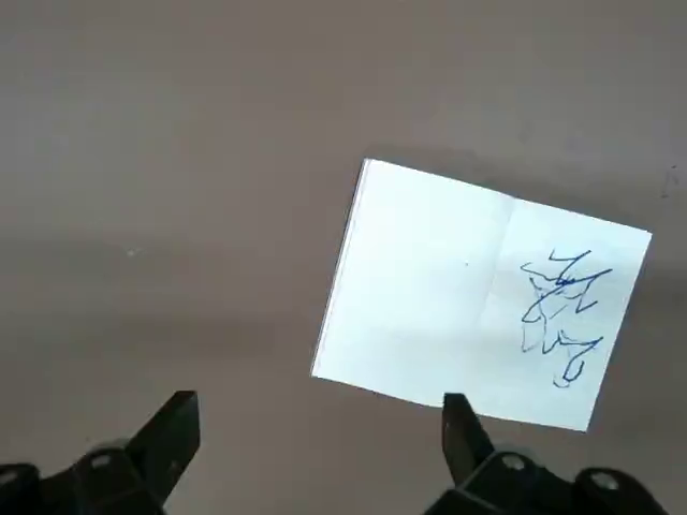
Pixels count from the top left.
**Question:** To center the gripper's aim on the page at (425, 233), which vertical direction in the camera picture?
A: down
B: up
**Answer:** B

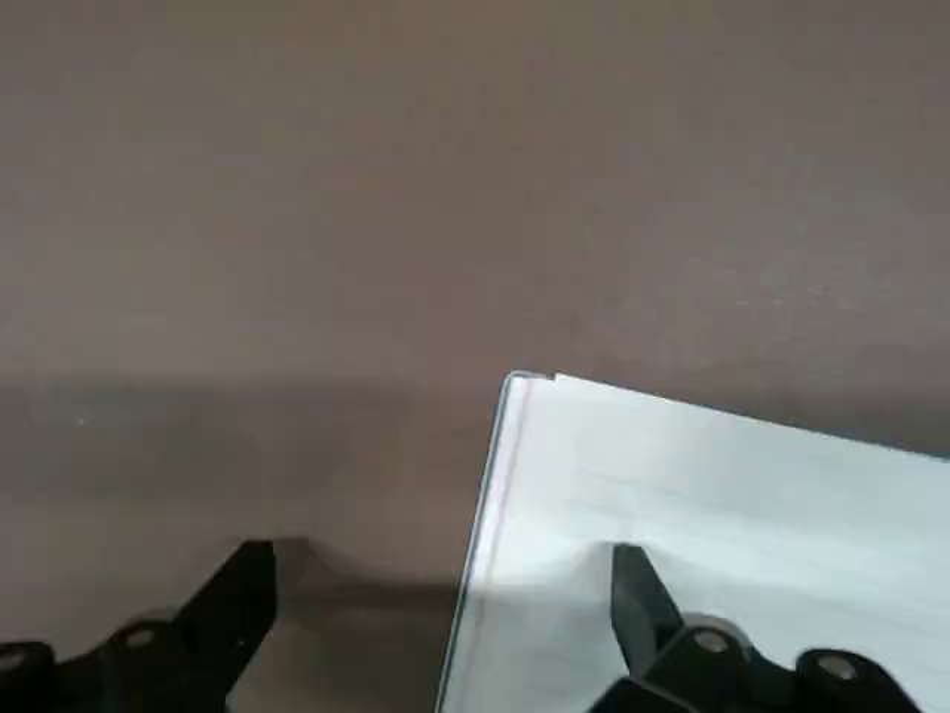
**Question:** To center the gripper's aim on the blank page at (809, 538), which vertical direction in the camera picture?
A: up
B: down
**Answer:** A

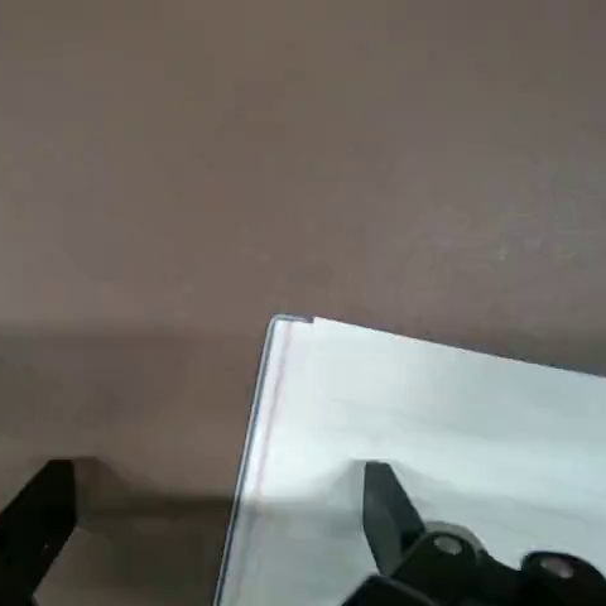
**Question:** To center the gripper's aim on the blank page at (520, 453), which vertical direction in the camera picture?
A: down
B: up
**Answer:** B

